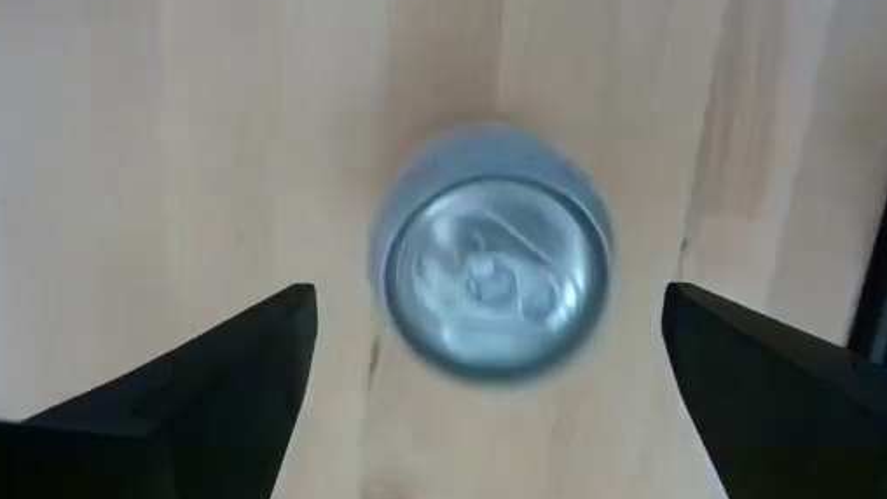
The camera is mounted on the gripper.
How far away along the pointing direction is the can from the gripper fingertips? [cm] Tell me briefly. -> 2.4 centimetres from the fingertips.
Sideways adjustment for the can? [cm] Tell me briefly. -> 0.3 centimetres to the right, roughly.
